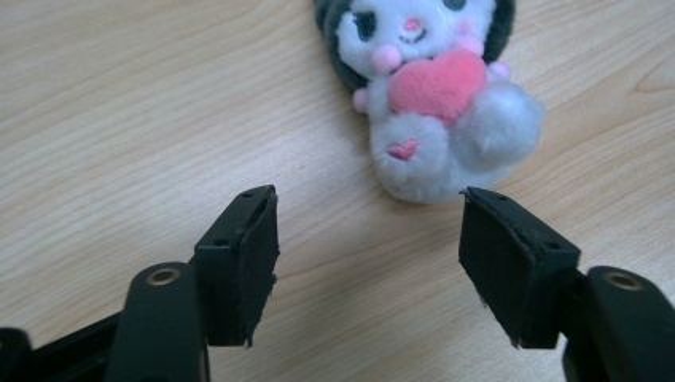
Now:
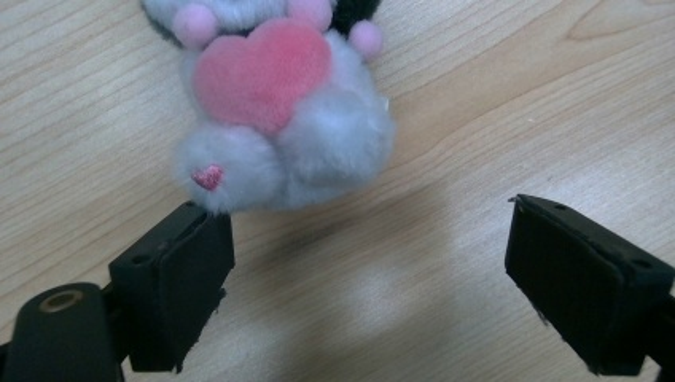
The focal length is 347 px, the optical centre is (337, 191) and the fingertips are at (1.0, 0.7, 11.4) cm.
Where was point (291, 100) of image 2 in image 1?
[469, 94]
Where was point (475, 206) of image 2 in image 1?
[584, 218]
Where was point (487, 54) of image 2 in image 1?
[573, 102]
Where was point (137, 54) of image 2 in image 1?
[300, 100]
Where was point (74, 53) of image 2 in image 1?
[253, 99]
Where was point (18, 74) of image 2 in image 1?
[212, 112]
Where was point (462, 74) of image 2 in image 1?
[554, 115]
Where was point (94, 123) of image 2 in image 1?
[263, 147]
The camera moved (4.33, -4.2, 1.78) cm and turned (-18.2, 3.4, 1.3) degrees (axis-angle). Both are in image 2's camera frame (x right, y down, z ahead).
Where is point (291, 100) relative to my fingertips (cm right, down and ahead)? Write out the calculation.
Match in image 1: (469, 94)
Lens distortion: small
Without the rotation = (469, 94) rotated by (18.2, -3.4, -1.3) degrees = (461, -41)
Shift in x = 461 - 291 = 170 px
Pixels from centre = 461 - 337 = 124 px
Depth = (focal length * move right - pixels from centre * move ahead) / shift = (347 * 4.33 - 124 * 1.78) / 170 = (1502.51 - 220.72) / 170 = 1281.79 / 170 = 7.5 cm
Right of the camera = (x - centre x) * depth / focal length = (291 - 337) * 7.5 / 347 = -1.0 cm
Down from the camera = (y - centre y) * depth / focal length = (100 - 191) * 7.5 / 347 = -2.0 cm
From the fingertips = (right, down, depth) - fingertips = (-1.0, -2.0, 7.5) - (1.0, 0.7, 11.4) = (-2.0, -2.7, -3.9) cm
Between the fingers? no
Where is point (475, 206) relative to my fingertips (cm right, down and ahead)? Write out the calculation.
Match in image 1: (584, 218)
Lens distortion: small
Without the rotation = (584, 218) rotated by (18.2, -3.4, -1.3) degrees = (560, 102)
Shift in y = 102 - 206 = -104 px
Pixels from centre = 102 - 191 = -89 px
Depth = (focal length * move down - pixels from centre * move ahead) / shift = (347 * (-4.2) - (-89) * 1.78) / (-104) = (-1457.4 - (-158.42)) / (-104) = -1298.98 / (-104) = 12.5 cm
Right of the camera = (x - centre x) * depth / focal length = (475 - 337) * 12.5 / 347 = 5.0 cm
Down from the camera = (y - centre y) * depth / focal length = (206 - 191) * 12.5 / 347 = 0.5 cm
From the fingertips = (right, down, depth) - fingertips = (5.0, 0.5, 12.5) - (1.0, 0.7, 11.4) = (4.0, -0.2, 1.1) cm
Between the fingers? maybe
